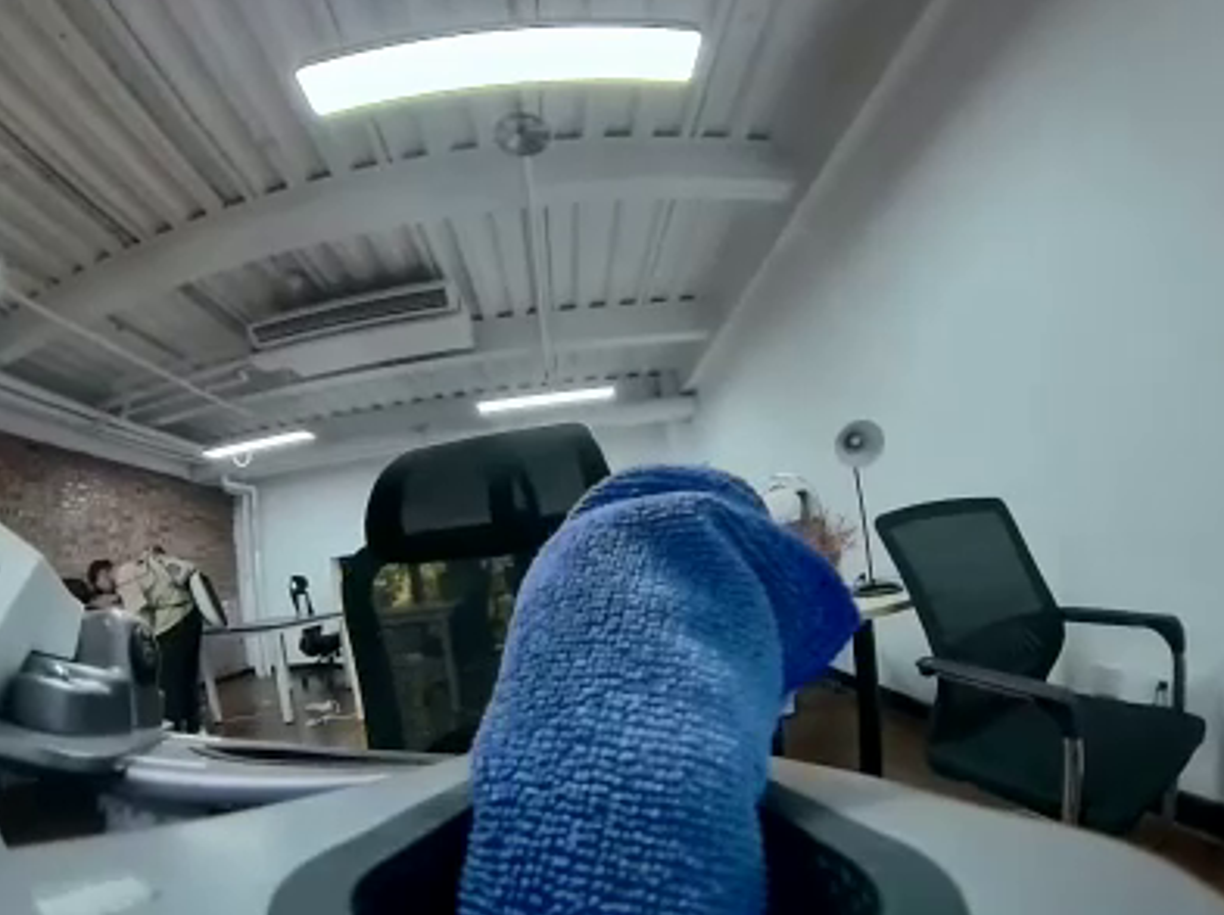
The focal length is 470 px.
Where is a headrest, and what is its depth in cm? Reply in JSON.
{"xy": [481, 496], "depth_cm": 59.9}
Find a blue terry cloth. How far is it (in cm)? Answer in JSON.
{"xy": [633, 583], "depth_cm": 7.8}
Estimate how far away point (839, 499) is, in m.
2.431
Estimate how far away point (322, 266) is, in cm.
255.7
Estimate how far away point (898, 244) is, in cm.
164.7
